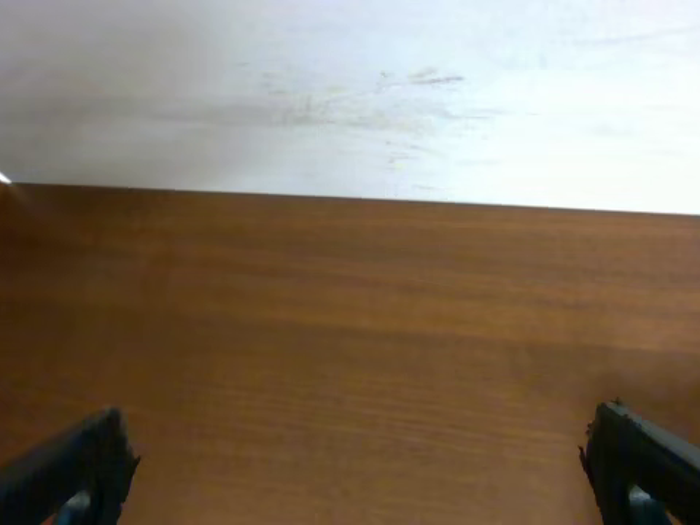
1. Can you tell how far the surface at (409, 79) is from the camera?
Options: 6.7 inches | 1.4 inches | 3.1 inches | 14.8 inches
14.8 inches
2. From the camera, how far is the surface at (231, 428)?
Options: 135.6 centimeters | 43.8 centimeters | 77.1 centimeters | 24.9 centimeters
43.8 centimeters
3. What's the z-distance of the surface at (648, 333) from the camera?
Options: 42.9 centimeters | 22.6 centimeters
42.9 centimeters
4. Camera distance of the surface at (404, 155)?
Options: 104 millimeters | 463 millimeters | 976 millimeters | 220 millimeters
463 millimeters
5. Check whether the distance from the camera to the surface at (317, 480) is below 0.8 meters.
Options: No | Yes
Yes
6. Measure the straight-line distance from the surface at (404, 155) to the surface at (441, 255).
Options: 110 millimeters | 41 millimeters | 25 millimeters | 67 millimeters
110 millimeters
